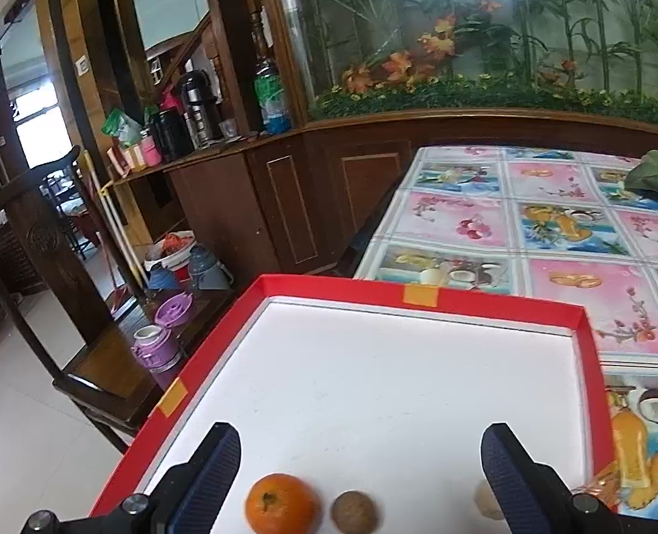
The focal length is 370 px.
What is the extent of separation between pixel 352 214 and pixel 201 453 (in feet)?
4.892

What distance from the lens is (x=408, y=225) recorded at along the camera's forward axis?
41.2 cm

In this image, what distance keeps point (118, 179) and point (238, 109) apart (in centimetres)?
73.1

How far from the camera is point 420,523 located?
144 millimetres

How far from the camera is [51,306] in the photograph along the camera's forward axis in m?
2.475

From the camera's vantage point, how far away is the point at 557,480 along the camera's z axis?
2.65 inches

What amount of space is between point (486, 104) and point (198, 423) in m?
1.362

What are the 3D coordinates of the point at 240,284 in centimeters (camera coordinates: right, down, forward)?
(-42.3, 7.6, 175.0)

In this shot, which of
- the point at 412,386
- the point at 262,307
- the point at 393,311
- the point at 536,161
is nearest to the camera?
the point at 412,386

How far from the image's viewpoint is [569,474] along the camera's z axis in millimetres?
146

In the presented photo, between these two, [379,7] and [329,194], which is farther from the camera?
[329,194]

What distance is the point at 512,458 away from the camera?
80 millimetres

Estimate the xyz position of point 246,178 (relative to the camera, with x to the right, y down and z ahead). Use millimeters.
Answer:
(-323, -351, 1416)

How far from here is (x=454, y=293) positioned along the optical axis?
0.838 feet

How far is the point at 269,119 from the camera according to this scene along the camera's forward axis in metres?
1.384

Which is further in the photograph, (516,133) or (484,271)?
(516,133)

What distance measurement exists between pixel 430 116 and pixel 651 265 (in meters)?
1.055

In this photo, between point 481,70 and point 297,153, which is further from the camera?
point 297,153

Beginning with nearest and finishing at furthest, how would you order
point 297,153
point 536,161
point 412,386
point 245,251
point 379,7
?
point 412,386
point 536,161
point 379,7
point 297,153
point 245,251

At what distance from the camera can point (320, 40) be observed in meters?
1.273

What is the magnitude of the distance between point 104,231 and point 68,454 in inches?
37.67

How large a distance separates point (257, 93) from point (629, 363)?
145.5 centimetres

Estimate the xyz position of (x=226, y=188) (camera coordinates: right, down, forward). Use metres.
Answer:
(-0.417, -0.327, 1.473)
